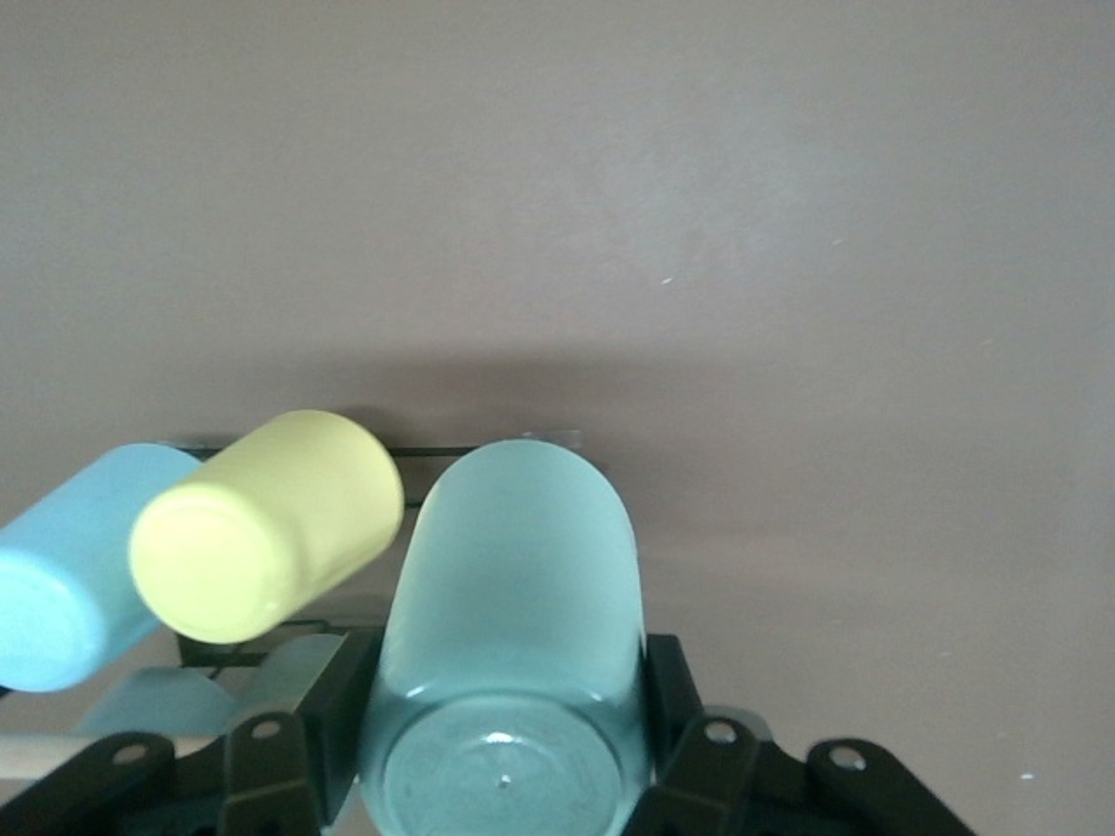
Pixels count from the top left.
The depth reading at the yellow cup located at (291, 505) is 0.231 m.
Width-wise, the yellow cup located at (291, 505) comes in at 0.062 m.
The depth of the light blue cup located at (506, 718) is 0.124 m.
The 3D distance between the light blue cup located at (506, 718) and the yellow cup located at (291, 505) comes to 0.138 m.
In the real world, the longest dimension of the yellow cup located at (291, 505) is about 0.101 m.
